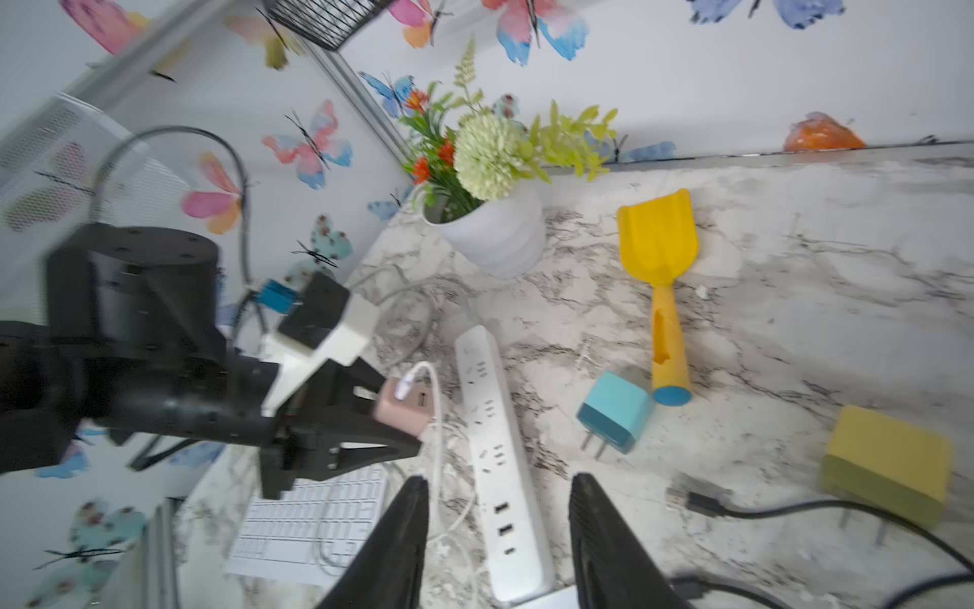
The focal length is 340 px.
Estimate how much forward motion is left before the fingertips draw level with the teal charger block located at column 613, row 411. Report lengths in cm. Close to 13.6 centimetres.
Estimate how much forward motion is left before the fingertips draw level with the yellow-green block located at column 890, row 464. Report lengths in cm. Close to 6.0 centimetres.
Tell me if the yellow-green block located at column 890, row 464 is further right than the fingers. yes
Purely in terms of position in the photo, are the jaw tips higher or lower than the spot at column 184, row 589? In the photo, the jaw tips appear higher than the spot at column 184, row 589.
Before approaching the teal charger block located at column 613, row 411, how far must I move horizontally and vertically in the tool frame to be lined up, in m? Shift 0.093 metres right and 0.097 metres down.
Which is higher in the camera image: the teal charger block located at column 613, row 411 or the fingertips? The teal charger block located at column 613, row 411 is higher in the camera image.
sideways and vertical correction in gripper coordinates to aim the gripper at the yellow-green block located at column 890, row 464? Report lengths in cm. It's 20.5 centimetres right and 5.9 centimetres down.
